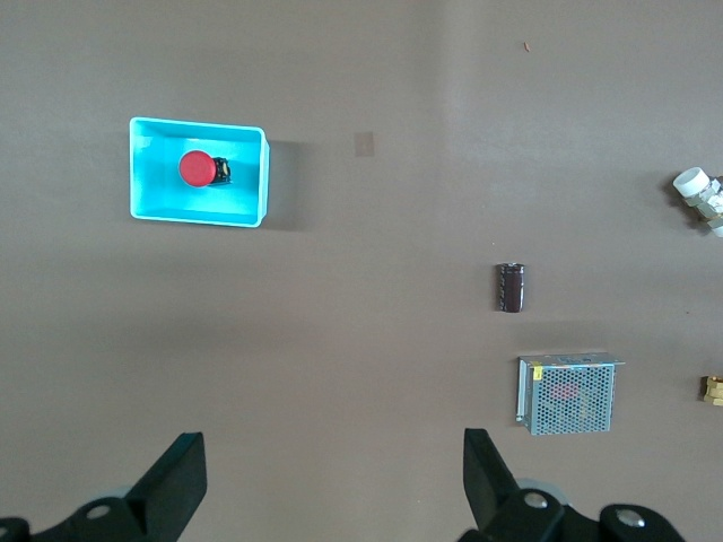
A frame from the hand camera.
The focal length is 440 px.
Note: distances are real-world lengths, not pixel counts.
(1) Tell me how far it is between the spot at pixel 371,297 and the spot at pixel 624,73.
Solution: It comes to 423 mm.
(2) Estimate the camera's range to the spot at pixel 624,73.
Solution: Its depth is about 539 mm.
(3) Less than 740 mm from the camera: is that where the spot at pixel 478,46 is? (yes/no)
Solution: Yes.
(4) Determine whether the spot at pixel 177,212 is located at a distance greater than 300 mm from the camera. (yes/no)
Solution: Yes.
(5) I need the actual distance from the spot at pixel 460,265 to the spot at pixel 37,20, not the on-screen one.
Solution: Close to 583 mm.
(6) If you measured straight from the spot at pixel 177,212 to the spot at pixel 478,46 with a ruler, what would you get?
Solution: That's roughly 417 mm.
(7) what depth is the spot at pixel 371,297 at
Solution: Somewhere near 582 mm.
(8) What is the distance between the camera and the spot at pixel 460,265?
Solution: 578 mm.
